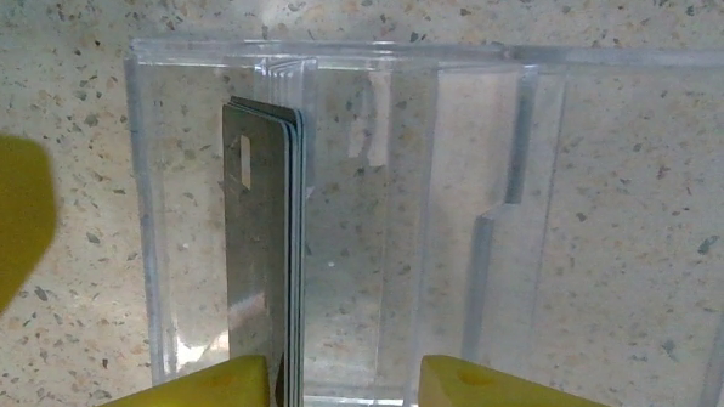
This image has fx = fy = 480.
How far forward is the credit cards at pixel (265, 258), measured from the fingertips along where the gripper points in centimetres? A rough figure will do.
1

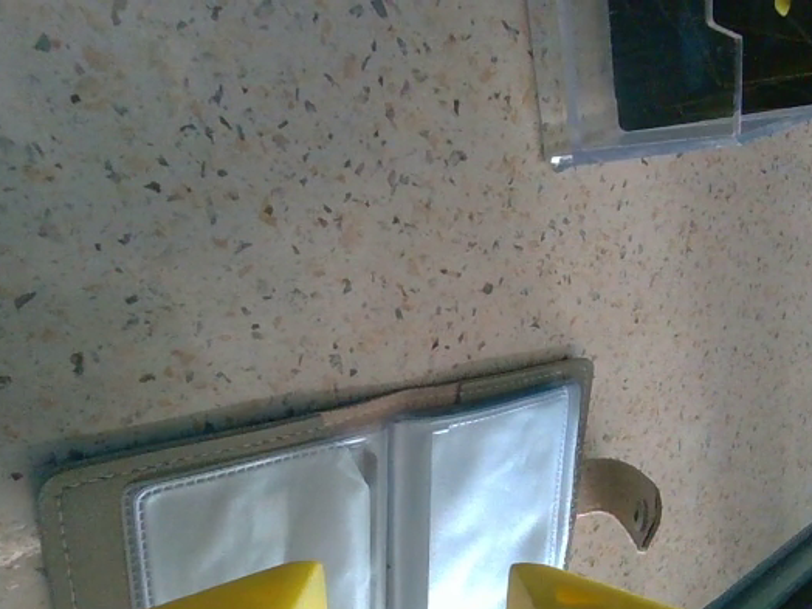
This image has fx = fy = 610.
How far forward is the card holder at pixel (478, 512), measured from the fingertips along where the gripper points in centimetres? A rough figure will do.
6

